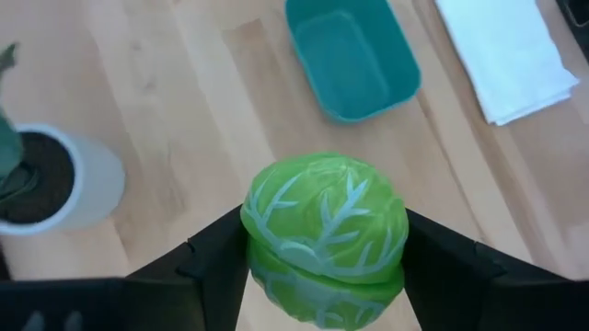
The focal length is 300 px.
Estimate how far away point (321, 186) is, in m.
0.080
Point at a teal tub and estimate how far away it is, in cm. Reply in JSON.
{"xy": [352, 49], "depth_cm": 35.8}
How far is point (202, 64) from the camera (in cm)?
34.8
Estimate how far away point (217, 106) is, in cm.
34.4
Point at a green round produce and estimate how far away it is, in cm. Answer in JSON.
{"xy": [324, 216], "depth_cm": 7.8}
